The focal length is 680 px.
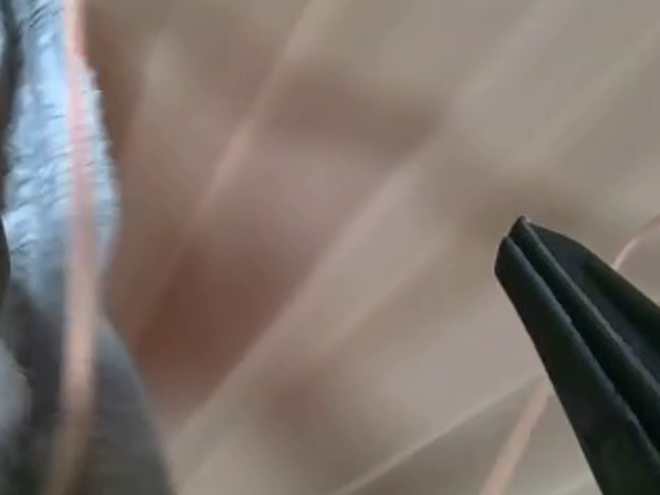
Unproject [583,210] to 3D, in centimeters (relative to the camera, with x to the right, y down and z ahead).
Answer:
(18.1, -2.6, 53.3)

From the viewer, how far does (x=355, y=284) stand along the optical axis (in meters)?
0.587

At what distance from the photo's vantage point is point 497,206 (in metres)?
0.527

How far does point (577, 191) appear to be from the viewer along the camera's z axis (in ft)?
1.706

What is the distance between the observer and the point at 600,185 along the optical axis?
51.6 cm

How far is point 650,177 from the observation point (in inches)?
20.18

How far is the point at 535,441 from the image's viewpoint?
2.500 feet

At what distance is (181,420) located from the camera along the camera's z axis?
2.481ft

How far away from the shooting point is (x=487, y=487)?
83.7 cm

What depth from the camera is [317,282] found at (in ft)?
1.920
